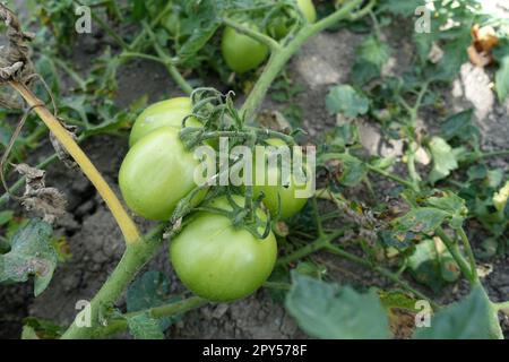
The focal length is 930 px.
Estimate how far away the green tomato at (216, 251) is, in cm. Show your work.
Edges: (169, 256), (277, 256)
Physical span ≈ 5.5 cm
Span in the image = 277 - 169 = 108 px
Distance from the camera = focal length * physical span / span in the image = 930 * 5.5 / 108 = 47.4 cm
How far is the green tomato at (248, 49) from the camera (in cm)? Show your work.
Edges: (222, 34), (267, 56)
Physical span ≈ 3.5 cm
Span in the image = sqrt((267 - 222)^2 + (56 - 34)^2) = 50 px
Distance from the camera = focal length * physical span / span in the image = 930 * 3.5 / 50 = 65.1 cm
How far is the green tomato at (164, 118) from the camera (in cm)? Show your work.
Edges: (128, 145), (201, 123)
Physical span ≈ 4.1 cm
Span in the image = sqrt((201 - 128)^2 + (145 - 123)^2) = 76 px
Distance from the camera = focal length * physical span / span in the image = 930 * 4.1 / 76 = 50.2 cm
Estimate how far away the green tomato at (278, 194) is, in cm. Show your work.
Edges: (266, 140), (295, 214)
Physical span ≈ 4.3 cm
Span in the image = sqrt((295 - 266)^2 + (214 - 140)^2) = 79 px
Distance from the camera = focal length * physical span / span in the image = 930 * 4.3 / 79 = 50.6 cm
